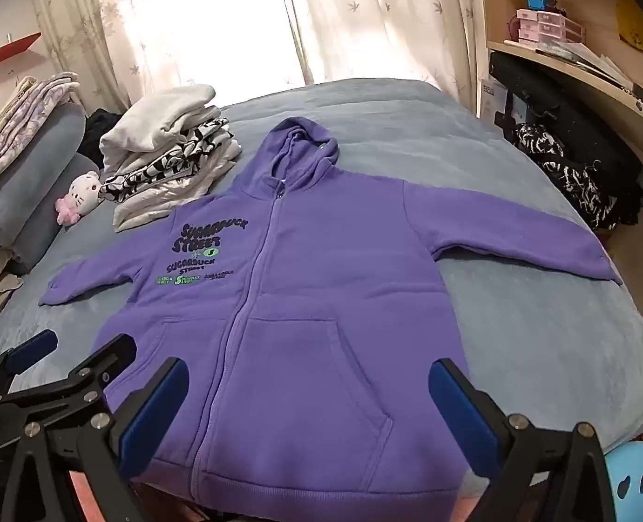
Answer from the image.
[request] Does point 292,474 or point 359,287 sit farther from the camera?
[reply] point 359,287
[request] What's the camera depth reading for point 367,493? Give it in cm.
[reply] 17.0
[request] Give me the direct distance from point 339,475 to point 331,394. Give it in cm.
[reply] 7.9
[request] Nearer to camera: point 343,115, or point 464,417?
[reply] point 464,417
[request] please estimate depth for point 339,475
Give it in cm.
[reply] 18.5
